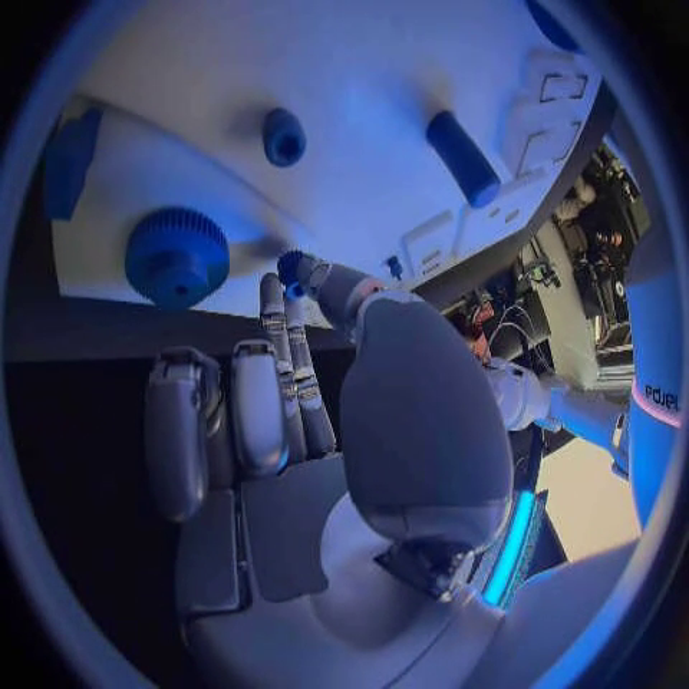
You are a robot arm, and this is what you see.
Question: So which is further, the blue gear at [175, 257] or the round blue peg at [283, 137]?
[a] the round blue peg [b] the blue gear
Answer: [b]

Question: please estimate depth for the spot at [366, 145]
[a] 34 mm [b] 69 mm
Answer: [b]

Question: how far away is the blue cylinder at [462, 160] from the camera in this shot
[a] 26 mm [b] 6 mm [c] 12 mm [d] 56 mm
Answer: [d]

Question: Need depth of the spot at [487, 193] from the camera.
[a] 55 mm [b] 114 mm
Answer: [a]

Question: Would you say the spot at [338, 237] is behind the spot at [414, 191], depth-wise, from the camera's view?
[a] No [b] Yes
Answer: [b]

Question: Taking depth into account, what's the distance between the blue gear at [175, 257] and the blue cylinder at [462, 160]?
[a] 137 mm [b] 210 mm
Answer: [a]

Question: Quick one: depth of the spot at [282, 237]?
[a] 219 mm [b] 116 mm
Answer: [b]

